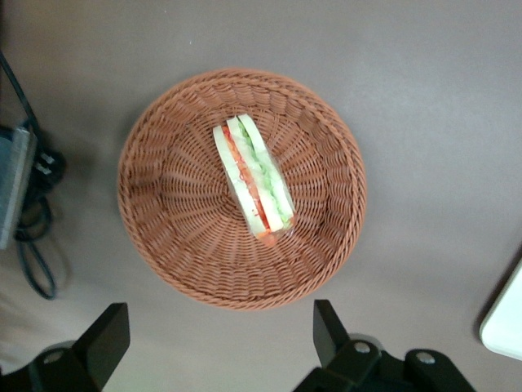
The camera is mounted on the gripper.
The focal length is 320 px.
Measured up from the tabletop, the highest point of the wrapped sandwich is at 5 in.
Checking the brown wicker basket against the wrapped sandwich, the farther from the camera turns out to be the brown wicker basket.
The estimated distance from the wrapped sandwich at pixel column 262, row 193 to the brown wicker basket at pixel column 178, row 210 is 6 in.
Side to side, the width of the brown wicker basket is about 11 in.
